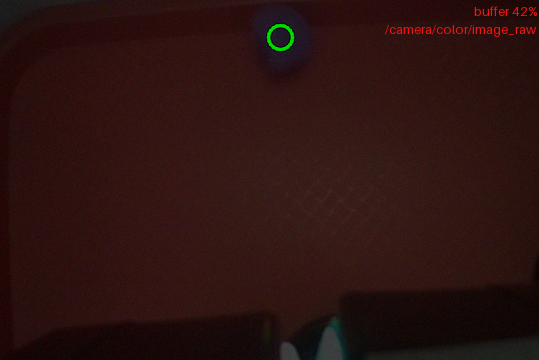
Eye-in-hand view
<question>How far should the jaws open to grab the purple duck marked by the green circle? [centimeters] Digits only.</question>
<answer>3.0</answer>
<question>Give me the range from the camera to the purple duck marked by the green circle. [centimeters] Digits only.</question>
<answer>21.9</answer>
